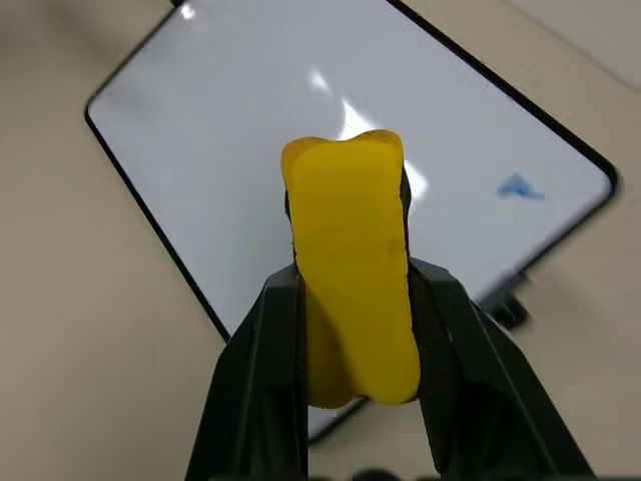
Prompt: From the viewpoint of this shot, is the eraser seen at (351, 272) under 39 millimeters away? Write 1 for yes and 0 for no.
Response: 0

Prompt: From the viewpoint of this shot, is pixel (302, 156) under 73 millimeters away? Write 1 for yes and 0 for no.
Response: 0

Prompt: From the viewpoint of this shot, is pixel (183, 239) under 600 millimeters away? Write 1 for yes and 0 for no.
Response: 1

